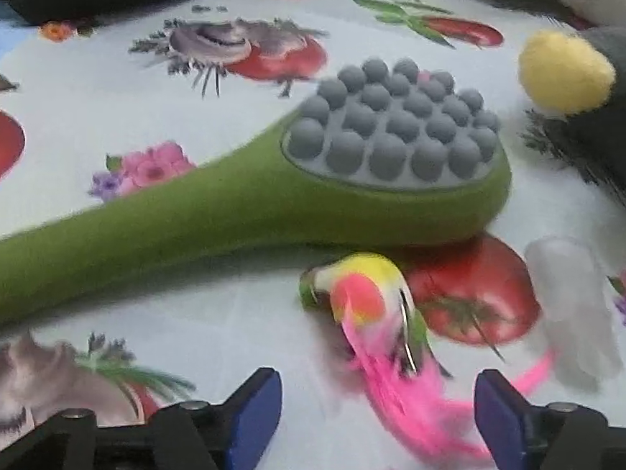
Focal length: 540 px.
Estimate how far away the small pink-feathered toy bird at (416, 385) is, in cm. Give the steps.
True size ≈ 8.3 cm
Opposite edges: (335, 263), (466, 459)
Apparent size = √((466 - 335)² + (459 - 263)²) = 236 px
Depth = focal length · true size / apparent size = 540 · 8.3 / 236 = 19.0 cm
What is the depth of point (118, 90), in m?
0.263
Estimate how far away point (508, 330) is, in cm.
21.7
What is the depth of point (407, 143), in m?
0.211
